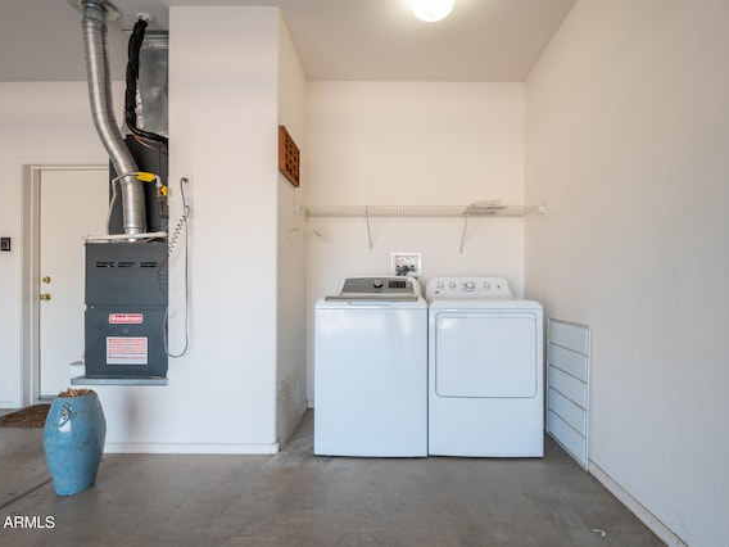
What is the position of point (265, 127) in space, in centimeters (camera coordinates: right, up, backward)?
(-59, 86, -217)

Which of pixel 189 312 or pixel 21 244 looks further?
pixel 21 244

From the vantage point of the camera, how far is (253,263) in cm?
217

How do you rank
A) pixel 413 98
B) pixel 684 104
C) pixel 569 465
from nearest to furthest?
pixel 684 104 → pixel 569 465 → pixel 413 98

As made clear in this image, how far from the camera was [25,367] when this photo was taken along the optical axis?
3.06 meters

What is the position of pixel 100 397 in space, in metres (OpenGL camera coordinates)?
(-1.56, -0.73, -2.20)

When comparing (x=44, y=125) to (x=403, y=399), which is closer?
(x=403, y=399)

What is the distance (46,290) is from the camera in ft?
10.4

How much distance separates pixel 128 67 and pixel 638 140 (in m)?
2.80

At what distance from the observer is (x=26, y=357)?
121 inches

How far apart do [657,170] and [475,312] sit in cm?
107

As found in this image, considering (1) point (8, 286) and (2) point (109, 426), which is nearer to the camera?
(2) point (109, 426)

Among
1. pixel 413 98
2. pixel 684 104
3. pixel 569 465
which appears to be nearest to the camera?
pixel 684 104

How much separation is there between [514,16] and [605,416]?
2316 mm

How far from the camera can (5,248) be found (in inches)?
121

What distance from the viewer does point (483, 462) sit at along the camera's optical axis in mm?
2064

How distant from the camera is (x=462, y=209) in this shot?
9.39 feet

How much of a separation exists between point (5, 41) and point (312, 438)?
3.36 m

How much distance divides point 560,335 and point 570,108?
4.53ft

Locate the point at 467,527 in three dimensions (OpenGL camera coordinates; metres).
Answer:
(0.44, -1.07, -1.53)

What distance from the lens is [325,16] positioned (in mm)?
2207

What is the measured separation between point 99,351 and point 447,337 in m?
2.06

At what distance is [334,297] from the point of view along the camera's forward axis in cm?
220
